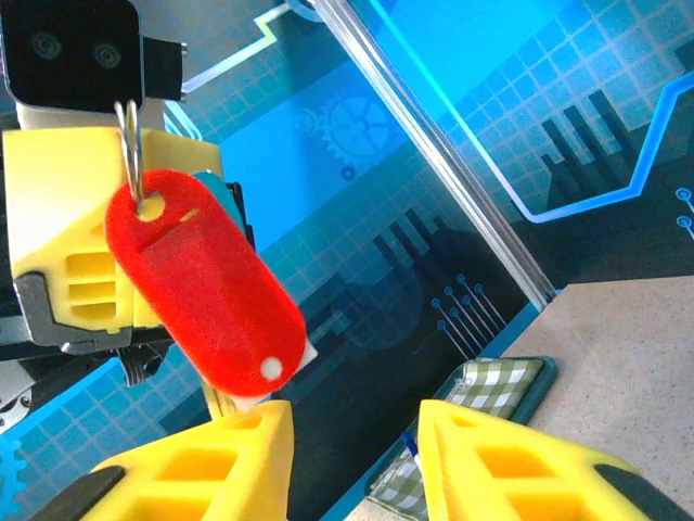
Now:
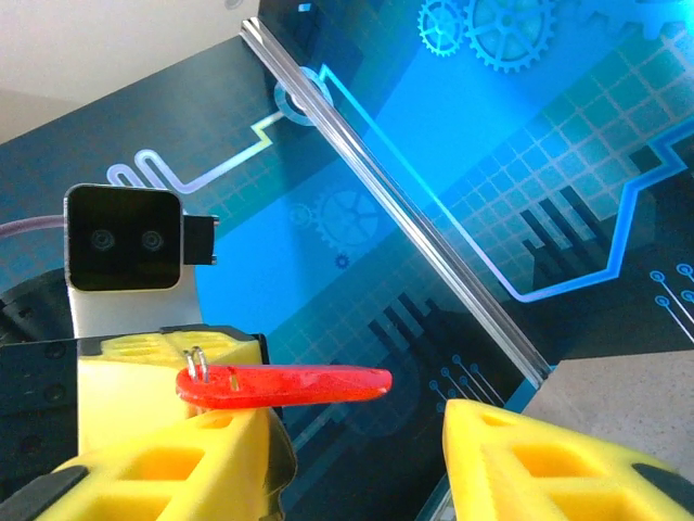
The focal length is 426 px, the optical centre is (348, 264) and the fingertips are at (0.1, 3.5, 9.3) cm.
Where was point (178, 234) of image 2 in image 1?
[137, 54]
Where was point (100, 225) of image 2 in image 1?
[43, 29]
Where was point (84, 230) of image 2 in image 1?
[23, 33]
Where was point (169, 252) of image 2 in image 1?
[128, 74]
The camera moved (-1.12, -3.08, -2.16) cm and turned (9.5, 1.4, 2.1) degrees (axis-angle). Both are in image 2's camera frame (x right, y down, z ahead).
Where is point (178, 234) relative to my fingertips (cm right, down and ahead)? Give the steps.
Same point in image 1: (137, 54)
Lens distortion: small
Corrected for the turn = (137, 54) rotated by (-9.5, -1.4, -2.1) degrees = (132, 141)
Shift in y = 141 − 234 = -93 px
Pixels from centre = 141 − 264 = -123 px
Depth = (focal length × move down − pixels from centre × move ahead) ÷ shift = (426 × (-3.08) − (-123) × (-2.16)) ÷ (-93) = (-1312.08 − 265.68) ÷ (-93) = -1577.76 ÷ (-93) = 17.0 cm
Right of the camera = (x − centre x) × depth ÷ focal length = (178 − 348) × 17.0 ÷ 426 = -6.8 cm
Down from the camera = (y − centre y) × depth ÷ focal length = (234 − 264) × 17.0 ÷ 426 = -1.2 cm
From the fingertips = (right, down, depth) − fingertips = (-6.8, -1.2, 17.0) − (0.1, 3.5, 9.3) = (-6.9, -4.7, 7.7) cm
Between the fingers? no
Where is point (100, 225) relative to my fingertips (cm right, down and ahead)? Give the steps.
Same point in image 1: (43, 29)
Lens distortion: small
Corrected for the turn = (43, 29) rotated by (-9.5, -1.4, -2.1) degrees = (43, 122)
Shift in y = 122 − 225 = -103 px
Pixels from centre = 122 − 264 = -142 px
Depth = (focal length × move down − pixels from centre × move ahead) ÷ shift = (426 × (-3.08) − (-142) × (-2.16)) ÷ (-103) = (-1312.08 − 306.72) ÷ (-103) = -1618.8 ÷ (-103) = 15.7 cm
Right of the camera = (x − centre x) × depth ÷ focal length = (100 − 348) × 15.7 ÷ 426 = -9.1 cm
Down from the camera = (y − centre y) × depth ÷ focal length = (225 − 264) × 15.7 ÷ 426 = -1.4 cm
From the fingertips = (right, down, depth) − fingertips = (-9.1, -1.4, 15.7) − (0.1, 3.5, 9.3) = (-9.2, -4.9, 6.4) cm
Between the fingers? no
